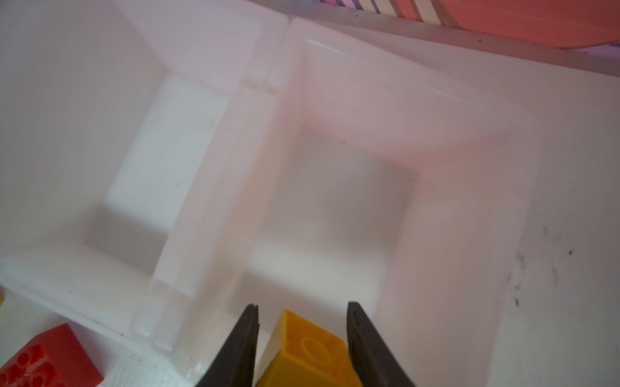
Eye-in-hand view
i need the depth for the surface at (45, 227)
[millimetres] 136 mm.
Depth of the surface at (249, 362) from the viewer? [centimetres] 8.1 cm.
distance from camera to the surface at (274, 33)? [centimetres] 10.1 cm.
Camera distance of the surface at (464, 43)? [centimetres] 20.4 cm.
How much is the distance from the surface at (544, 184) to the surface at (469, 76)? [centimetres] 9.9 cm.
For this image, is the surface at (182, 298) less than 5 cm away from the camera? No.
